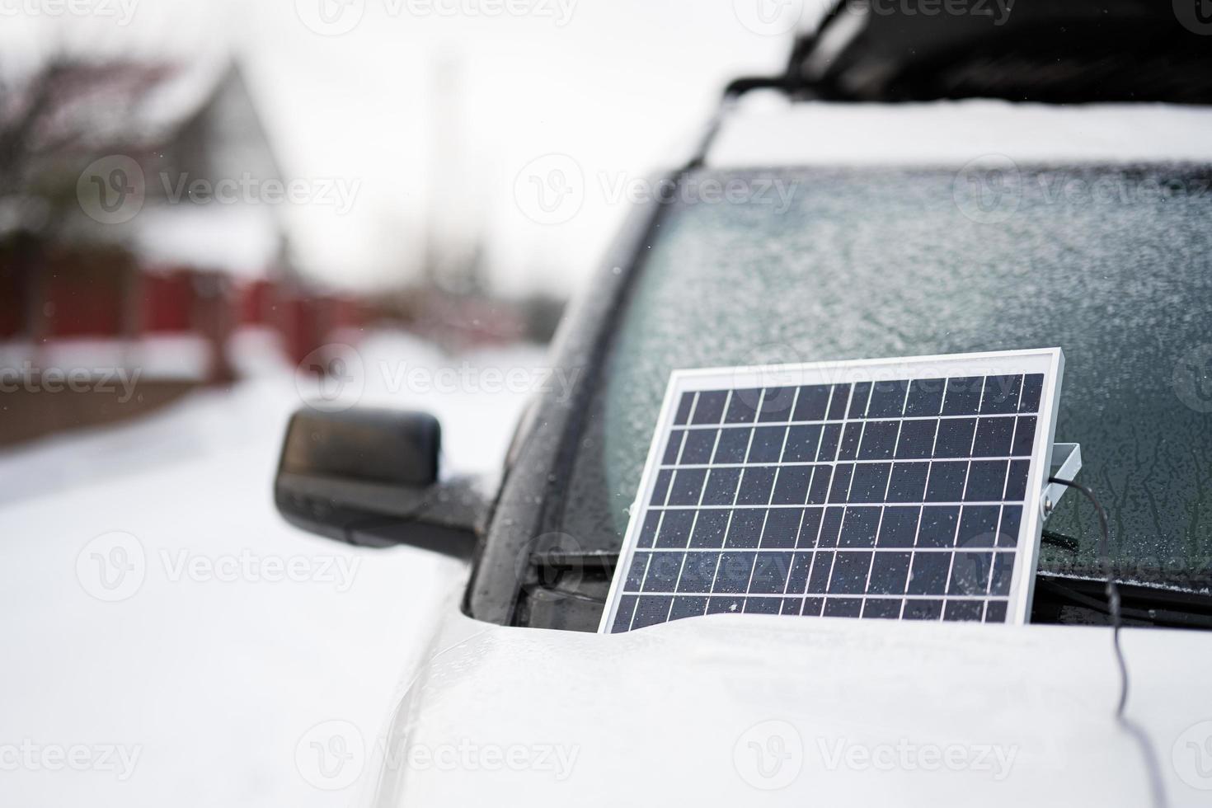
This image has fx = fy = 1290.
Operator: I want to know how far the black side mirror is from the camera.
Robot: 1405 mm
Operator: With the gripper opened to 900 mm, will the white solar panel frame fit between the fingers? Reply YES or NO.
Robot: YES
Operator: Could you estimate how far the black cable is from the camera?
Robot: 998 mm
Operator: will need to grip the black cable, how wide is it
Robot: 6 mm
